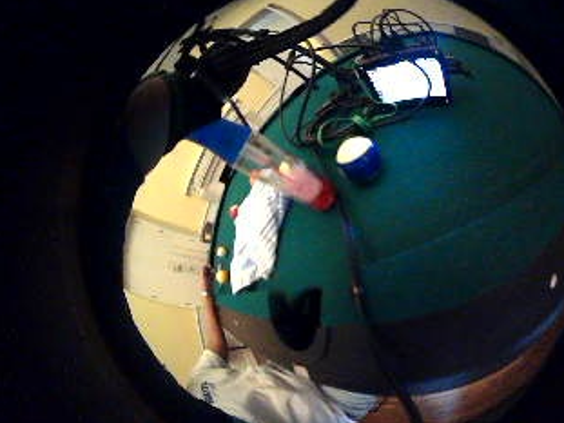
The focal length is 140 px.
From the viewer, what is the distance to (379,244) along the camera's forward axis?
116 mm

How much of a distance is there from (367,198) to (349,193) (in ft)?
0.10

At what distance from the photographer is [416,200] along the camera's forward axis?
9.5 cm

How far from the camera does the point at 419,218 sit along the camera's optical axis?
0.09 m

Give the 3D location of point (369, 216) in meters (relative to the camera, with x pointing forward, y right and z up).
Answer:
(0.137, 0.099, -0.006)

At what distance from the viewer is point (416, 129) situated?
0.11 meters

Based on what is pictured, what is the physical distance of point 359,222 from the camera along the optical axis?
0.14 metres

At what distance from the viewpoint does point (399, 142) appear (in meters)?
0.13

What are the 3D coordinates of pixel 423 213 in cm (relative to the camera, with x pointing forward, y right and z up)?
(8.5, 13.1, 0.0)

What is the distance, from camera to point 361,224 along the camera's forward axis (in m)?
0.14

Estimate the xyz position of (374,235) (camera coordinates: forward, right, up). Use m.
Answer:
(0.124, 0.098, -0.025)

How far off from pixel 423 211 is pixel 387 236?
4.6 centimetres

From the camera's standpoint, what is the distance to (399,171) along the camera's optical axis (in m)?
0.12

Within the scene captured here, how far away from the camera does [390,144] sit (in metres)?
0.14
